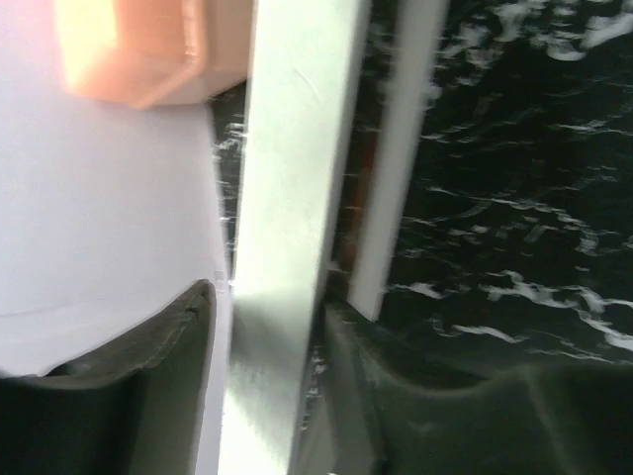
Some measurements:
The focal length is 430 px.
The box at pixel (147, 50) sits 45.0 centimeters from the camera.
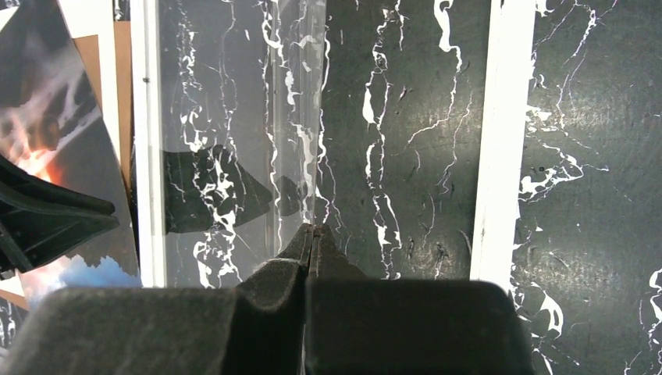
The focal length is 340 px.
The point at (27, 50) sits 43.3 centimeters from the camera.
